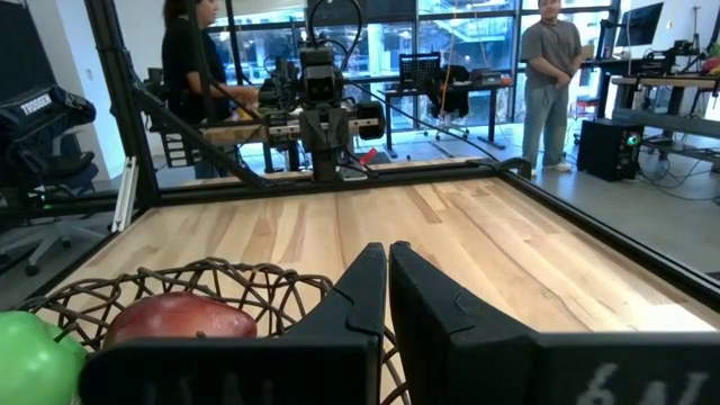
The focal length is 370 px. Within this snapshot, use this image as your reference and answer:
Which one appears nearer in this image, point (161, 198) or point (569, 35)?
point (161, 198)

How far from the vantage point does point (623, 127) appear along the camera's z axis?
3193mm

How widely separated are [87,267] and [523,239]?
62.9cm

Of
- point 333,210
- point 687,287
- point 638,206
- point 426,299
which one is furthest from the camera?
point 638,206

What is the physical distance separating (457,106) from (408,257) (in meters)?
5.02

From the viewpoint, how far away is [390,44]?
481.8 cm

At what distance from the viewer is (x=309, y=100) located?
0.56 meters

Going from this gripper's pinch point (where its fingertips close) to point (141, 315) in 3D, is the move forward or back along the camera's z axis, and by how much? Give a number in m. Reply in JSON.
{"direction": "forward", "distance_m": 0.096}

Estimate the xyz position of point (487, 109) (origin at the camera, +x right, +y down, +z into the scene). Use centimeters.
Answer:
(180.3, -131.4, 515.6)

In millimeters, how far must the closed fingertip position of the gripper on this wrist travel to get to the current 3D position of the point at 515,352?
68

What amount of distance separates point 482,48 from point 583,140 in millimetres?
2098

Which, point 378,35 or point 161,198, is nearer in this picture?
point 161,198

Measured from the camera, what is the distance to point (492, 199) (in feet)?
2.21

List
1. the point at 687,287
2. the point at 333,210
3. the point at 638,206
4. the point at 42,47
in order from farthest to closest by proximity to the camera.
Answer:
the point at 42,47
the point at 638,206
the point at 333,210
the point at 687,287

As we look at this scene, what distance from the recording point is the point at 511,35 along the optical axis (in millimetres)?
5007

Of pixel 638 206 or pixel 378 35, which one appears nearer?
pixel 638 206

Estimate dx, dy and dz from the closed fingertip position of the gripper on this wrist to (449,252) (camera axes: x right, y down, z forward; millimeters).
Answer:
(112, 49, 393)

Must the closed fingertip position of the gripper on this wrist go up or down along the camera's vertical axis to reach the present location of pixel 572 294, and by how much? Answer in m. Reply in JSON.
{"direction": "down", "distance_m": 0.081}

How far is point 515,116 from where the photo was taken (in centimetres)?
529.5

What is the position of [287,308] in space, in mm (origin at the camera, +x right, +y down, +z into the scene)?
(-78, 115, 399)

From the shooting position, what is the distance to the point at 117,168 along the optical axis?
4.05 meters

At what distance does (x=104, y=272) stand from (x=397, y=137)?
4395mm

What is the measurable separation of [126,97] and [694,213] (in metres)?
3.48

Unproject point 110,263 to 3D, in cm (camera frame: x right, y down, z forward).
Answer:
(-36.3, 8.8, 53.2)

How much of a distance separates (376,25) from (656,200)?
361.2 cm

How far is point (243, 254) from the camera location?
530 millimetres

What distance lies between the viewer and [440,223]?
592 millimetres
